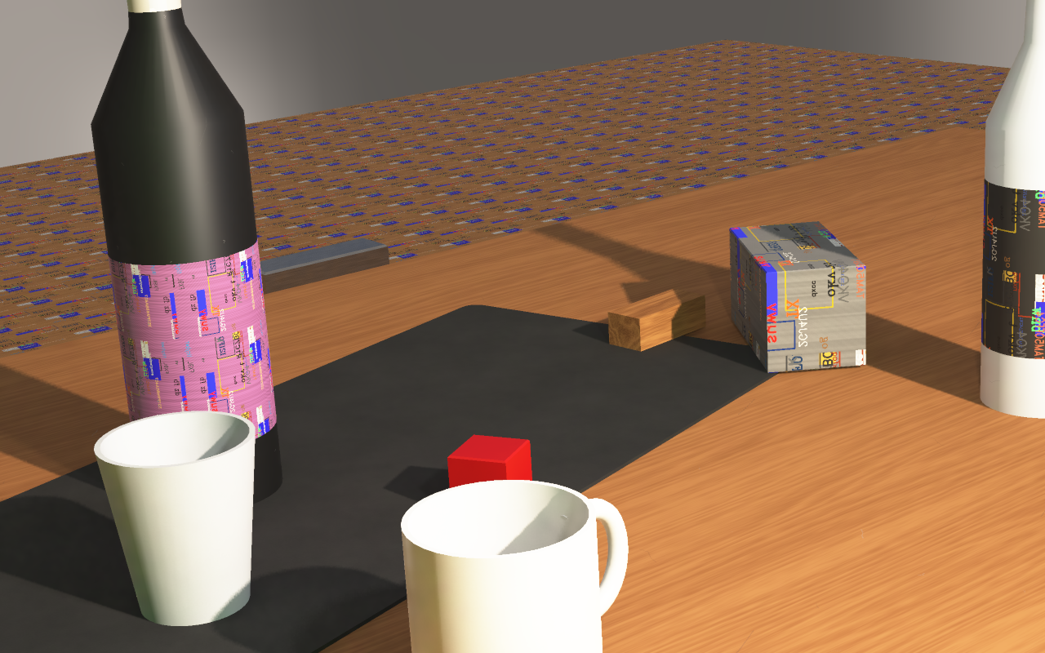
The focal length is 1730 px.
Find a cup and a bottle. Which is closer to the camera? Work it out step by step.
Cup: pixel (184, 511), depth: about 86.4 cm
Bottle: pixel (184, 234), depth: about 98.4 cm
Depths: 86.4 < 98.4
Closer: cup
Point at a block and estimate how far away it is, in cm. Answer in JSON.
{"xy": [656, 319], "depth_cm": 129.1}
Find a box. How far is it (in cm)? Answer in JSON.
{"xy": [798, 296], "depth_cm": 120.5}
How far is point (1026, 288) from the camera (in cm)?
109.0
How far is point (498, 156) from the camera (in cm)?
516.5
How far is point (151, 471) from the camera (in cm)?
85.4
